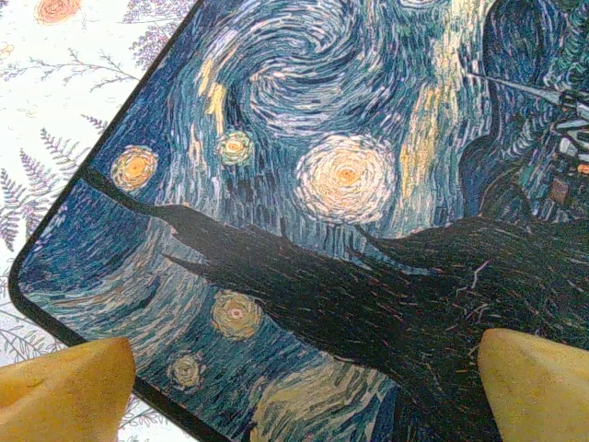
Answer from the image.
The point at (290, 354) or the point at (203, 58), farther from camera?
The point at (203, 58)
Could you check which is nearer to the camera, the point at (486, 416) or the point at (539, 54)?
The point at (486, 416)
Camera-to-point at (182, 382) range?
Approx. 0.108 meters
